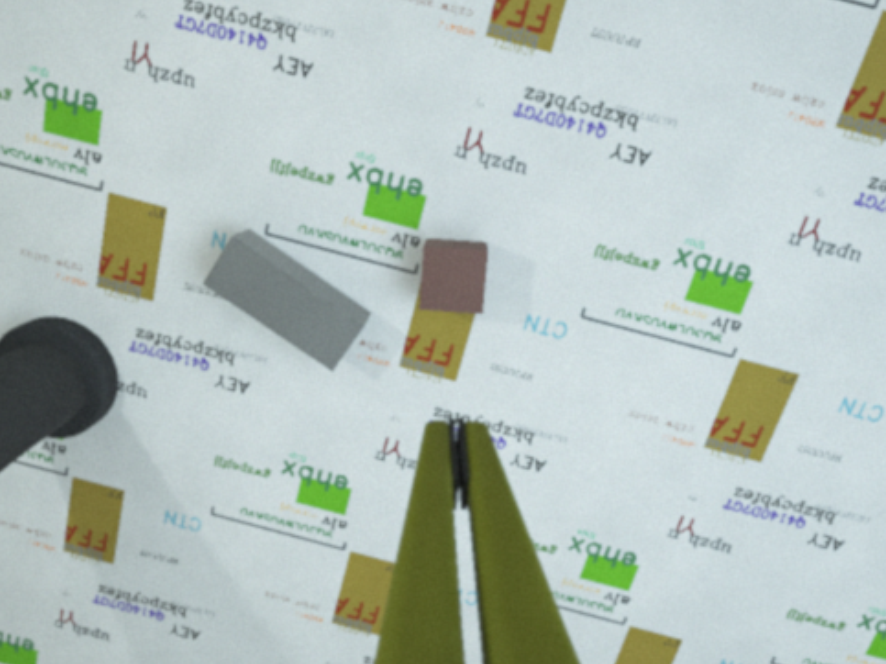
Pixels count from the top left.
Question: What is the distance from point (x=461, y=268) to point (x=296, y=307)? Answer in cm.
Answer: 11.0

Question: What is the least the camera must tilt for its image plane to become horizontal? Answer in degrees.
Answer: 15

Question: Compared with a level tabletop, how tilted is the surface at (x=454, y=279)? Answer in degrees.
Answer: 0

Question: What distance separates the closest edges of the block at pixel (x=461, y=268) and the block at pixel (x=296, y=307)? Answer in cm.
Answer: 3.8

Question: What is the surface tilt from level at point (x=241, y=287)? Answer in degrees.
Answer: 0

